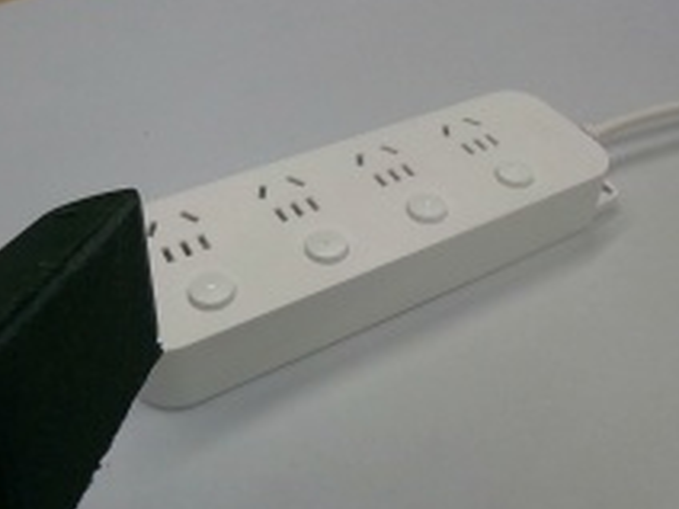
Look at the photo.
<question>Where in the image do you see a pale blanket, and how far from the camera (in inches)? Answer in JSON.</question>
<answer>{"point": null, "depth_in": null}</answer>
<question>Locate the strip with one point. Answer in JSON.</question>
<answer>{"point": [379, 219]}</answer>
